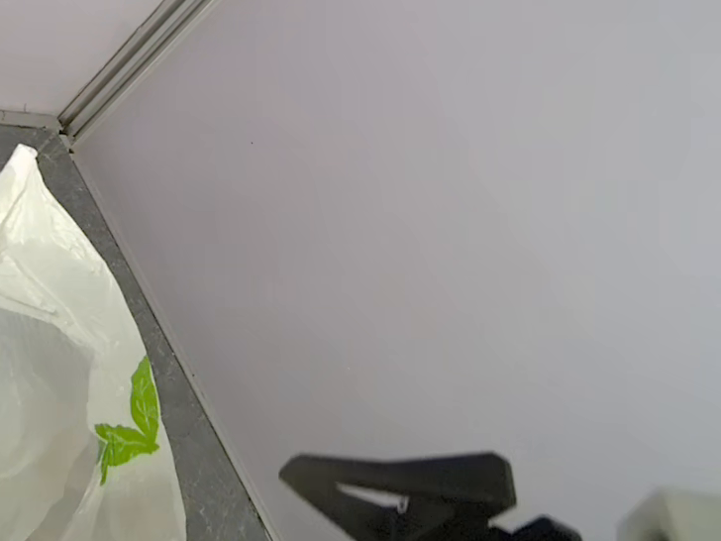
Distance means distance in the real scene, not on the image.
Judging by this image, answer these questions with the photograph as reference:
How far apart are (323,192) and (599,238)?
10.73 inches

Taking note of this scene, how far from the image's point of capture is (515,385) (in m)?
0.77

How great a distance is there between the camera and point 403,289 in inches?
30.87

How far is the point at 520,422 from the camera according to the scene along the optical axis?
30.39 inches

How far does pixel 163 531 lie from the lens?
298mm

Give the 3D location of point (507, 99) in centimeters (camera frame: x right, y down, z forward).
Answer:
(13.8, -16.3, 73.8)

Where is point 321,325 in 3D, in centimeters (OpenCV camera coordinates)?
(-5.1, 5.9, 81.1)

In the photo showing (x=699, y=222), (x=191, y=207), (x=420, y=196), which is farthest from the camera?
(x=191, y=207)

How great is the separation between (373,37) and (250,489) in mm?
523

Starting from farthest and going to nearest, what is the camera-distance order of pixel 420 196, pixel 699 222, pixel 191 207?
pixel 191 207 > pixel 420 196 > pixel 699 222

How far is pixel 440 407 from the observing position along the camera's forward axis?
2.589 feet

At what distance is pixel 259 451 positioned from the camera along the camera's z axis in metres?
0.85

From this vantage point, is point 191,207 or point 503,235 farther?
point 191,207

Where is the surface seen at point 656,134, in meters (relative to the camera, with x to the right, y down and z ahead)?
(0.256, -0.120, 0.713)

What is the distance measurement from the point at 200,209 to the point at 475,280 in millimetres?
328

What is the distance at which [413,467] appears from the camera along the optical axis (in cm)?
27.2

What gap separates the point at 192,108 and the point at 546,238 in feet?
1.38

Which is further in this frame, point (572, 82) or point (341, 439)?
point (341, 439)

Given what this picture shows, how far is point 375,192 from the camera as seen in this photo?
0.78 metres

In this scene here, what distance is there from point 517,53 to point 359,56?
6.18 inches

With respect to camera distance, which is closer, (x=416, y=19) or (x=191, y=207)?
(x=416, y=19)

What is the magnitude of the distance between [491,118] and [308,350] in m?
0.31

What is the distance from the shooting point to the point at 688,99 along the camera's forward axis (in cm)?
70.5
